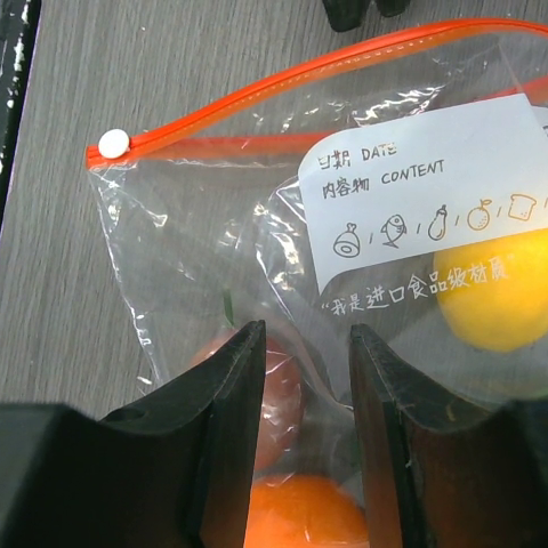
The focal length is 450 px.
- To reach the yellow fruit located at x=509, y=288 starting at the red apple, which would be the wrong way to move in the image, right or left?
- Left.
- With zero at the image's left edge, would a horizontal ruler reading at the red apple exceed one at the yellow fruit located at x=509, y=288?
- No.
